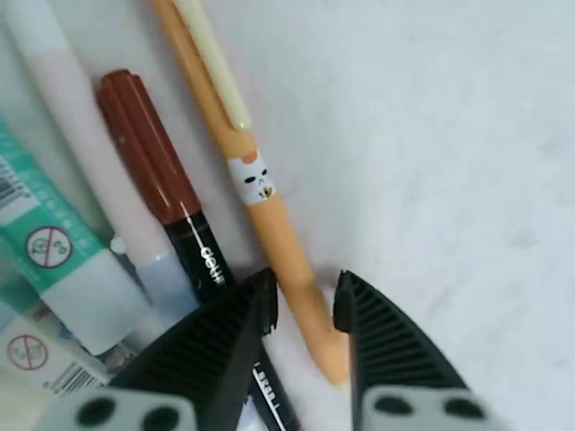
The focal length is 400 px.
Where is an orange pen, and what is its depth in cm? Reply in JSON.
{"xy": [186, 26], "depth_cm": 11.7}
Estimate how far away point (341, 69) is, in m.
0.127
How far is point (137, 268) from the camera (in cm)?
12.5
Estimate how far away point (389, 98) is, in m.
0.131
